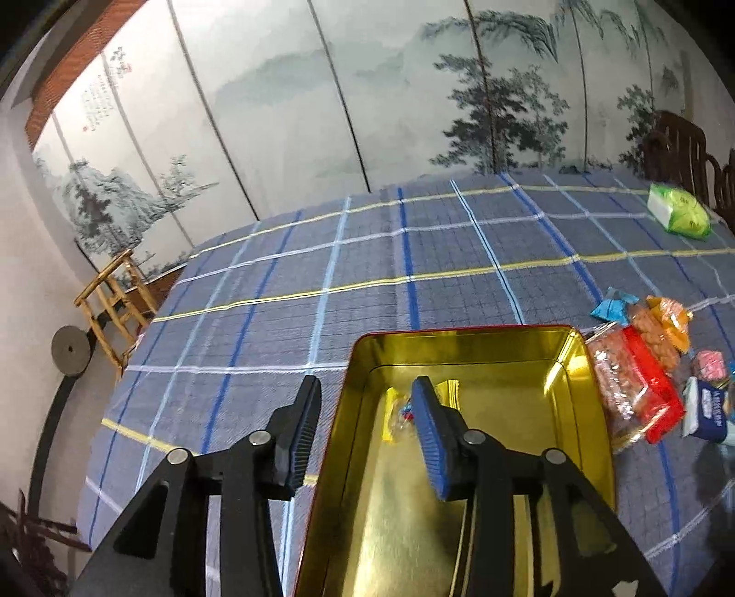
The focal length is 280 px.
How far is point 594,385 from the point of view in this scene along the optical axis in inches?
5.37

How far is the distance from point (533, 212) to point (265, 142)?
96.2 cm

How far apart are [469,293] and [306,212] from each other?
15.44 inches

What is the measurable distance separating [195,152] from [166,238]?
572mm

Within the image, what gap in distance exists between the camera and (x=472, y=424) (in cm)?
18.9

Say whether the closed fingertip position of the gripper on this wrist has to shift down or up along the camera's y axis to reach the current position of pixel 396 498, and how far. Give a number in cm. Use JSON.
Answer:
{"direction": "down", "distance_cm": 9.7}

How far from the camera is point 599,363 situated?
0.167 m

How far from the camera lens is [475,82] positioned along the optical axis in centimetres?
66.8

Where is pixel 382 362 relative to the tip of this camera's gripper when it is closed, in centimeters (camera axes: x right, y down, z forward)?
(1.5, 0.7, 10.3)

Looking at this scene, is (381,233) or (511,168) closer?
(381,233)

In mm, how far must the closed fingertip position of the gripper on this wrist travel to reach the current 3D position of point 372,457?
97

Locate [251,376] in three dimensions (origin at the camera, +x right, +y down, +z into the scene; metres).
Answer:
(-0.121, 0.069, 0.279)

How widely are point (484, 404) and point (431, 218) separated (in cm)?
30.0

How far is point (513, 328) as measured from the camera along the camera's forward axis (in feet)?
0.603

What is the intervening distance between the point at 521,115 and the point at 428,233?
853 mm

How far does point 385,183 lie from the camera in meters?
1.006

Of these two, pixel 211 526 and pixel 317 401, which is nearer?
pixel 317 401

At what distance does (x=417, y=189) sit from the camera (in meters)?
0.496

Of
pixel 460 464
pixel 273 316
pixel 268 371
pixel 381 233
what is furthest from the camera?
pixel 381 233

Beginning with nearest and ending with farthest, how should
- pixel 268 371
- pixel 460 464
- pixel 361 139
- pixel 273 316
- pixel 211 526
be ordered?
pixel 460 464
pixel 211 526
pixel 268 371
pixel 273 316
pixel 361 139

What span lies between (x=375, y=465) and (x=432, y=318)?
5.85 inches

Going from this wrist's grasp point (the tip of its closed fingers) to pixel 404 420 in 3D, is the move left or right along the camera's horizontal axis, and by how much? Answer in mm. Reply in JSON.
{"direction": "right", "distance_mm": 29}

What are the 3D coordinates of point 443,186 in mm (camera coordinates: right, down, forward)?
(148, -236, 484)

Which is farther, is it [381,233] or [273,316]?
[381,233]

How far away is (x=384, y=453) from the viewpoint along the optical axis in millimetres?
193

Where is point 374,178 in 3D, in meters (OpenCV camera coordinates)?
(0.032, -0.507, 0.993)

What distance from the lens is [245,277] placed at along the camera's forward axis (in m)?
0.427
